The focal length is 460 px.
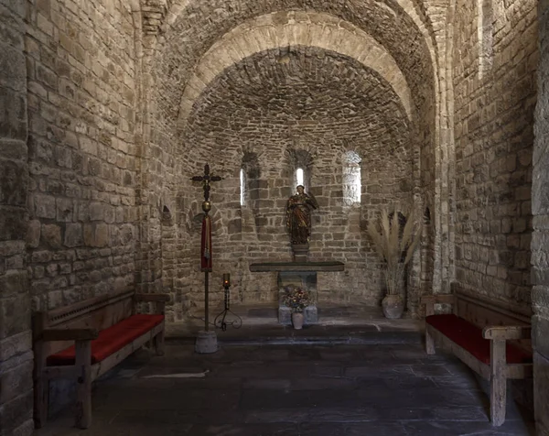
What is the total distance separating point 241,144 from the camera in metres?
9.64

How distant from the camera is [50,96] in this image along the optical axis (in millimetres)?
4105

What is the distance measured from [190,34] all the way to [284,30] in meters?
1.70

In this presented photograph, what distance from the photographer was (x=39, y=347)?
3.63 meters

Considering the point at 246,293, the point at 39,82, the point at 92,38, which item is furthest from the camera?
the point at 246,293

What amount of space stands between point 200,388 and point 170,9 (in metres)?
5.06

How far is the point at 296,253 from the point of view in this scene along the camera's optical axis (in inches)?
339

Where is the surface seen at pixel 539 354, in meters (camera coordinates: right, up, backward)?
(1.96, -1.01, -3.40)

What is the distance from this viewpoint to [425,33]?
6.50 metres

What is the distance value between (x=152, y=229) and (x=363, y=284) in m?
4.89

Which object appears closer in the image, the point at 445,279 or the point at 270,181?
the point at 445,279

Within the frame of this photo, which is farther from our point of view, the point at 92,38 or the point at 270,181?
the point at 270,181

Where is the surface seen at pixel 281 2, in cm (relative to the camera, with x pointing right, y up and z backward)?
(12, 364, -775)

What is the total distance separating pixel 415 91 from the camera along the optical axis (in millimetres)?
7500

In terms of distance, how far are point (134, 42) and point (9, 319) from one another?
429cm

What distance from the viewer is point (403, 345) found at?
20.0 feet

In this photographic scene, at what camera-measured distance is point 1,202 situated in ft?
10.5

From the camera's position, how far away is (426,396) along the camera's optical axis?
168 inches

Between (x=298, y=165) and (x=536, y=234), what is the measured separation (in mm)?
7008

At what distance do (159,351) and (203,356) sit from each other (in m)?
0.57

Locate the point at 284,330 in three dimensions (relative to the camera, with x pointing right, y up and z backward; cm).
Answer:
(14, -167, -682)

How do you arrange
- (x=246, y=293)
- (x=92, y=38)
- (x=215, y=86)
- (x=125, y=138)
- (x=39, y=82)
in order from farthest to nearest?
(x=246, y=293), (x=215, y=86), (x=125, y=138), (x=92, y=38), (x=39, y=82)

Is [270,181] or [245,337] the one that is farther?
[270,181]
